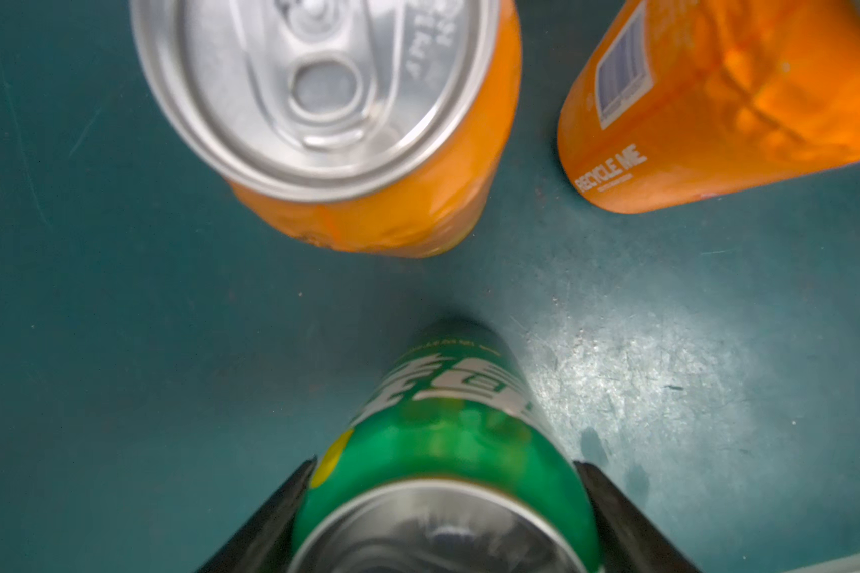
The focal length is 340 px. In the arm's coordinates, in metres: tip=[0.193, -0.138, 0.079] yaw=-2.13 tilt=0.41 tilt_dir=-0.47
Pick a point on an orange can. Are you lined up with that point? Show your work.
Orange can: at (345, 105)
Going straight down, the gripper lands at: (454, 390)
Error right in the image ≈ -0.013 m
Error up in the image ≈ 0.079 m
Image right, in the arm's axes = (cos(yaw), sin(yaw)) = (cos(-2.13), sin(-2.13)) = (-0.531, -0.848)
Image up, in the arm's axes = (-sin(yaw), cos(yaw)) = (0.848, -0.531)
Move = error right × image right + error up × image up = -0.013 × (-0.531, -0.848) + 0.079 × (0.848, -0.531) = (0.074, -0.031) m
Target = tip + move = (0.193, -0.138) + (0.074, -0.031) = (0.267, -0.169) m
Distance to move = √(0.074² + (-0.031)²) = 0.080 m
Lined up (within 0.02 m)? 0.080 ≥ 0.02, so no
